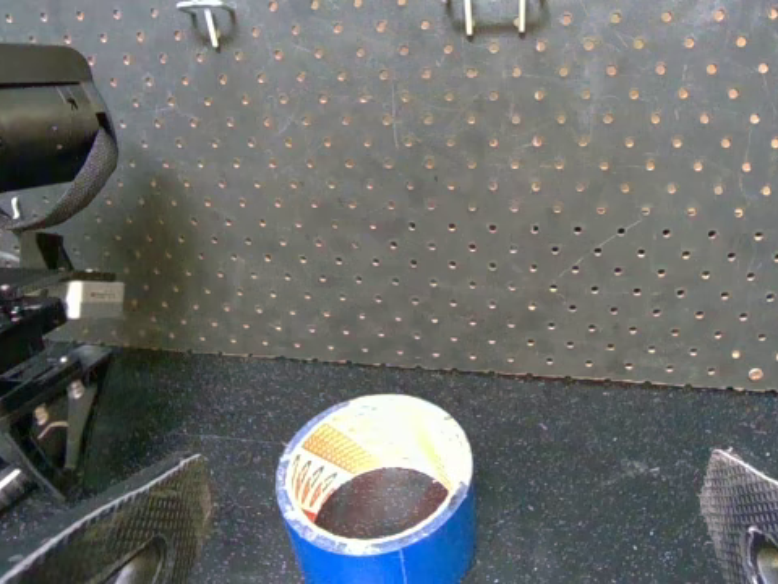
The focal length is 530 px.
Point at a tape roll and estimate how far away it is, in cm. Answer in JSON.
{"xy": [375, 493], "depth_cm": 28.2}
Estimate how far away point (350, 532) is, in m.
0.26
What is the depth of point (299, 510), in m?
0.22
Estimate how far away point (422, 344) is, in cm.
36.4
